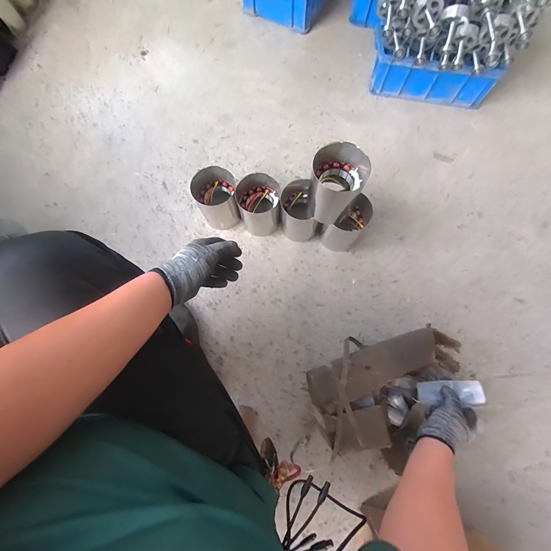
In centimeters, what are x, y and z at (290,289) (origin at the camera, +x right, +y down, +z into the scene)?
(4.5, 4.2, 85.1)

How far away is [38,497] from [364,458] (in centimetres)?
70.2

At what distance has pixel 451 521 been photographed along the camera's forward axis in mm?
394

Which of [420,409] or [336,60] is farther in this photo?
[336,60]

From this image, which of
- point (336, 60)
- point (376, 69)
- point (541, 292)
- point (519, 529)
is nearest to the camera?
point (519, 529)

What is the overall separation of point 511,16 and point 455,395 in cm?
99.4

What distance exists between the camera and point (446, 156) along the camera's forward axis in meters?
0.96

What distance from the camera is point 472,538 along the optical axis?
0.62 metres

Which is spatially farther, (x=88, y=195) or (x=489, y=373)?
(x=88, y=195)

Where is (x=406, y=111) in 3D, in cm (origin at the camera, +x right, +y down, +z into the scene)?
(45.8, -57.4, 99.9)

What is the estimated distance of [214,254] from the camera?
17.27 inches

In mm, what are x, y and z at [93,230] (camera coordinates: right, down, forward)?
(-565, -140, 898)

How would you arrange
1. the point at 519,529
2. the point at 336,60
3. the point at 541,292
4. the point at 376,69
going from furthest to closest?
1. the point at 336,60
2. the point at 376,69
3. the point at 541,292
4. the point at 519,529

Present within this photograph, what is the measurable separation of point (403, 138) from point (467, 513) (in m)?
1.06

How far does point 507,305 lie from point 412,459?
58.7cm

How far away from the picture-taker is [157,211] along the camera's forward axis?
91.1cm

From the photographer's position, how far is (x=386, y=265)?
85.7 cm

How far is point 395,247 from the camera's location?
0.87 metres

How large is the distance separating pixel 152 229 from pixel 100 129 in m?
0.42

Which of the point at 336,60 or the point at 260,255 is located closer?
the point at 260,255

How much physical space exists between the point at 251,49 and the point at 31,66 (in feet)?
2.61

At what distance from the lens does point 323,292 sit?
0.85m

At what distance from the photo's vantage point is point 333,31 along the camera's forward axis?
110.7 centimetres
